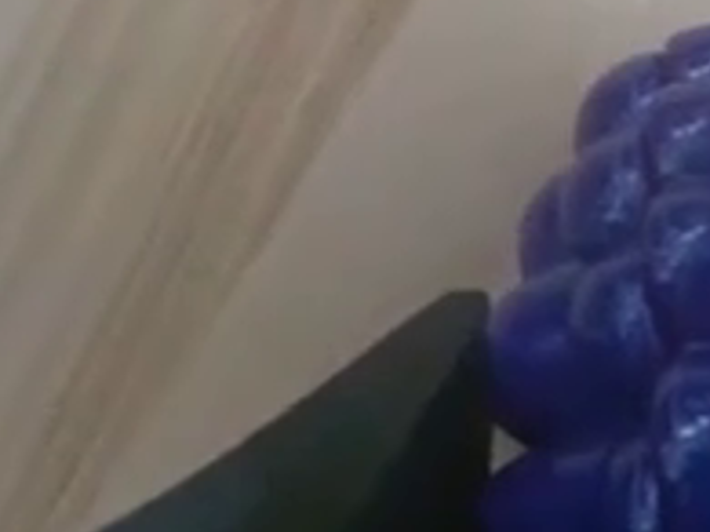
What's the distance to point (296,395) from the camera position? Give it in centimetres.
Roughly 12.0cm from the viewpoint.
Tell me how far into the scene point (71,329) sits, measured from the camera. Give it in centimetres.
I'd estimate 12.3cm.
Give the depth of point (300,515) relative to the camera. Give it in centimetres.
6.9cm from the camera.
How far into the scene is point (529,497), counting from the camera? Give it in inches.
3.4in from the camera.
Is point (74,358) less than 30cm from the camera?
Yes.
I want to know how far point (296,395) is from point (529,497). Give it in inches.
The distance is about 1.5in.
